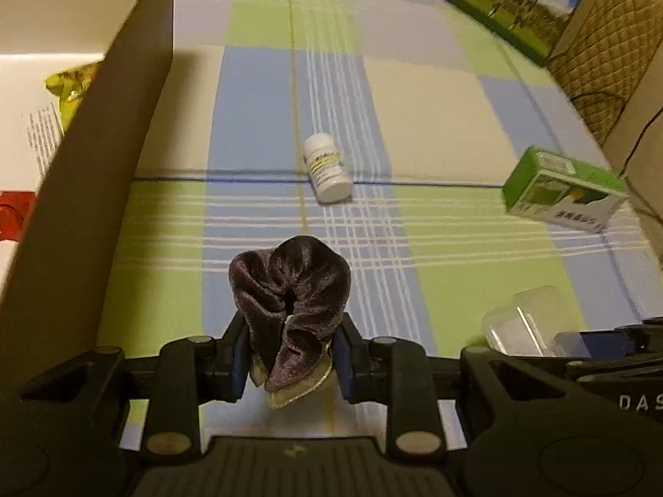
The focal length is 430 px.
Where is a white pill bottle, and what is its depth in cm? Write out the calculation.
Location: (327, 167)
Endpoints: (313, 133), (338, 202)
Apparent size = sqrt((338 - 313)^2 + (202 - 133)^2) = 73 px
True size ≈ 5.4 cm
Distance from the camera = focal length * true size / apparent size = 430 * 5.4 / 73 = 31.8 cm
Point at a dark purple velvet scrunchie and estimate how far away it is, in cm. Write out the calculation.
Location: (290, 301)
Endpoints: (247, 330), (345, 310)
Apparent size = sqrt((345 - 247)^2 + (330 - 310)^2) = 100 px
True size ≈ 2.9 cm
Distance from the camera = focal length * true size / apparent size = 430 * 2.9 / 100 = 12.5 cm
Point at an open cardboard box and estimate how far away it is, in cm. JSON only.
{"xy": [132, 83], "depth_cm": 25.1}
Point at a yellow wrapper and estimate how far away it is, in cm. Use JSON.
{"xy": [71, 83], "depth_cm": 31.2}
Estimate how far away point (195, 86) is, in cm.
36.0
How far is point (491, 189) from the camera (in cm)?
34.6
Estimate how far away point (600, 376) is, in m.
0.128
